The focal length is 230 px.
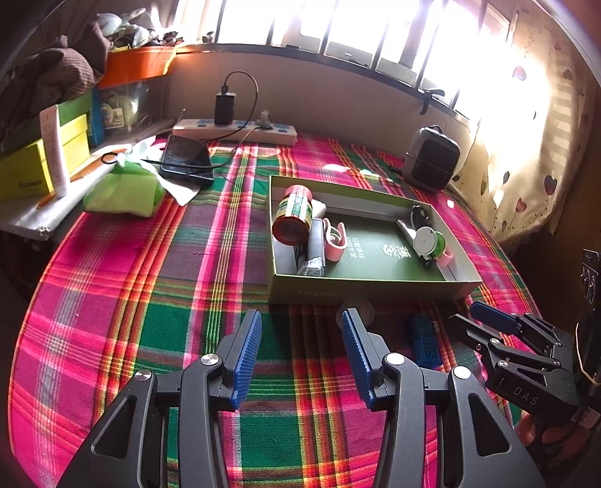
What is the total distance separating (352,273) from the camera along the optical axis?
217 millimetres

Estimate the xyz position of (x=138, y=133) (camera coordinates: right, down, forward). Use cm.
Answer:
(-37.3, -28.3, 38.3)

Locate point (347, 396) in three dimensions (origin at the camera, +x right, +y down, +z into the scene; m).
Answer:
(0.033, 0.099, 0.137)

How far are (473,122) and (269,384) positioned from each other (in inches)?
33.96

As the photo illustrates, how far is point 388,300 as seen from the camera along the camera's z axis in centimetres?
19.4

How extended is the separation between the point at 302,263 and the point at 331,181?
0.215 meters

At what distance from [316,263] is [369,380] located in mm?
114

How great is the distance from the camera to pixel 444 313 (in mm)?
209

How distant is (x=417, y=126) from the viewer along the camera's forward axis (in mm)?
533

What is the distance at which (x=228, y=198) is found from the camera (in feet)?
0.856

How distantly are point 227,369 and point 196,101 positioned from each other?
25.49 inches

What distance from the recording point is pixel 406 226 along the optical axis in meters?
0.286

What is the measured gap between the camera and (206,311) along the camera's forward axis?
6.35 inches

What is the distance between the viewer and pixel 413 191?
0.413m

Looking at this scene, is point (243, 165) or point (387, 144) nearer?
point (243, 165)

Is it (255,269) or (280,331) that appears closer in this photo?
(280,331)

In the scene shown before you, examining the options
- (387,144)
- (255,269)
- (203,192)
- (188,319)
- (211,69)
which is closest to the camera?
(188,319)

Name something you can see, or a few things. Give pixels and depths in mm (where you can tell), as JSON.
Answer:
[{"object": "curtain", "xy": [533, 157]}, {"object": "phone", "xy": [186, 162]}, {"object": "green pouch", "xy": [124, 189], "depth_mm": 179}, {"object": "red-capped bottle", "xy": [294, 219], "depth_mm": 181}, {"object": "green box tray", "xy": [361, 287], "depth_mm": 172}, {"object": "charger", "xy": [225, 109], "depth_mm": 374}]
